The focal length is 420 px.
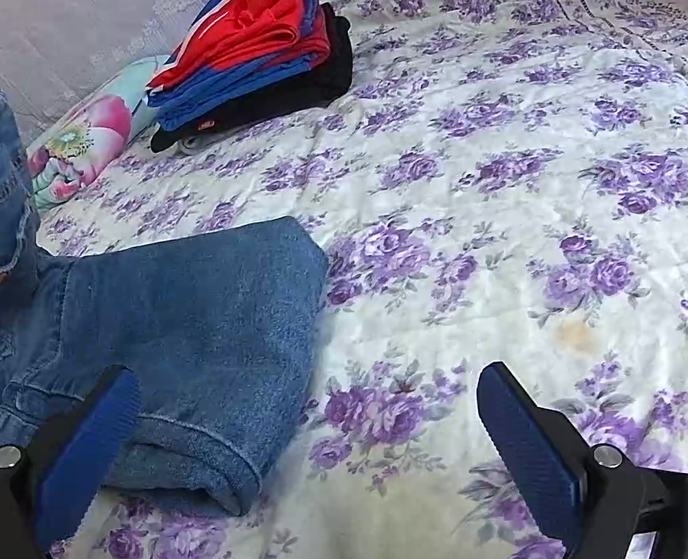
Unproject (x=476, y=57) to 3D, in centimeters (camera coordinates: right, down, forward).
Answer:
(15.3, -24.5, 41.2)

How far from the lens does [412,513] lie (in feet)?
0.393

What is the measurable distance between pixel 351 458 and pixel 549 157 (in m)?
0.202

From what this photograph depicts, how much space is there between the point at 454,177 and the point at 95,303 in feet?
0.786

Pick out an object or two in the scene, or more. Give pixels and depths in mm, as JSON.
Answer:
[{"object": "jeans", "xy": [141, 322], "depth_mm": 214}, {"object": "bed", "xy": [547, 227], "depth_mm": 189}]

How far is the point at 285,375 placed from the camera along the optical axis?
0.161 metres

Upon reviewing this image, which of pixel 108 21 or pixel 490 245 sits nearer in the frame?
pixel 490 245

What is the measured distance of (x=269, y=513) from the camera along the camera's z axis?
138 millimetres

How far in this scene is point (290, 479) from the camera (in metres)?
0.147

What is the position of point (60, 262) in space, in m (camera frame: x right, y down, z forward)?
(-0.199, -0.009, 0.250)

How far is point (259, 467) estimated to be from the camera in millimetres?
137

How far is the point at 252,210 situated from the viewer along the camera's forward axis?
0.318 m

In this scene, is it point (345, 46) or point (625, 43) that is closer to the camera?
point (625, 43)

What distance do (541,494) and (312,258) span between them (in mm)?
162

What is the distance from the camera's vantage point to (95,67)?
0.830 metres

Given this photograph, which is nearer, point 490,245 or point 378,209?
point 490,245

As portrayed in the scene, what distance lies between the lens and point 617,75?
0.895 feet

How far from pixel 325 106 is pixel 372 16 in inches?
11.06
